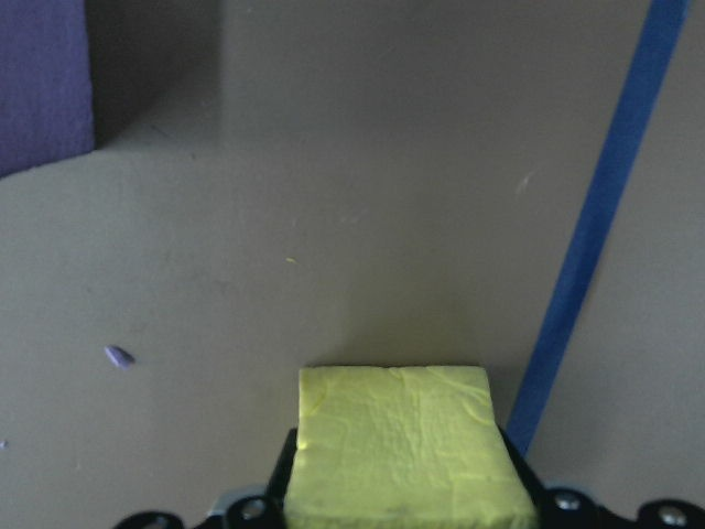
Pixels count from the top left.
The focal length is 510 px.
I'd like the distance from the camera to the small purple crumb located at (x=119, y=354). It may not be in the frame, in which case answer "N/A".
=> 16.4 centimetres.
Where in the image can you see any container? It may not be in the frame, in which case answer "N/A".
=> N/A
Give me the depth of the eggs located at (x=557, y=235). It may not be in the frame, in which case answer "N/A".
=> N/A
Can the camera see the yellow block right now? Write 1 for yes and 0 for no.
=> 1
